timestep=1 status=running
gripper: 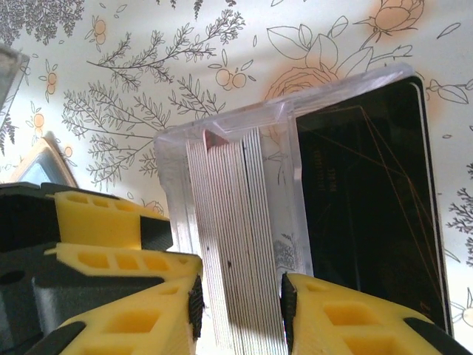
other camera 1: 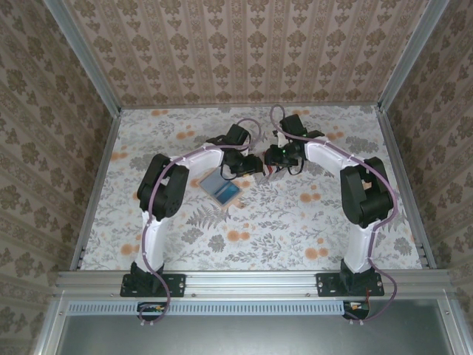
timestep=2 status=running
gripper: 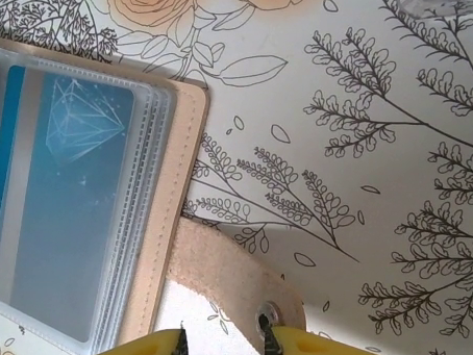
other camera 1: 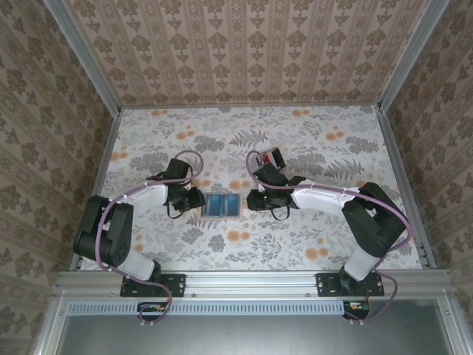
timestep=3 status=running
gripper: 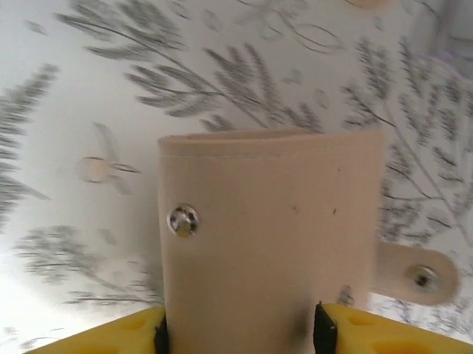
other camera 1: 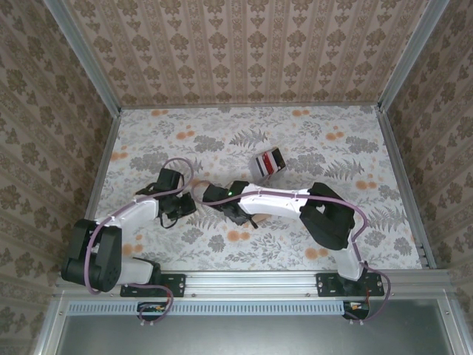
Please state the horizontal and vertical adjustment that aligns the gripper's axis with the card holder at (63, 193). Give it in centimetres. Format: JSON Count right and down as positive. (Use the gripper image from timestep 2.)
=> {"right_cm": -5.4, "down_cm": -1.3}
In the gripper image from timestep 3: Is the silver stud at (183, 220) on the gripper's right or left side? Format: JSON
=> {"estimate": "left"}
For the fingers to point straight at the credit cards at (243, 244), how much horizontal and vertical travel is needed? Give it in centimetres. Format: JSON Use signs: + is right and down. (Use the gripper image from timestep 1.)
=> {"right_cm": 0.1, "down_cm": -0.5}
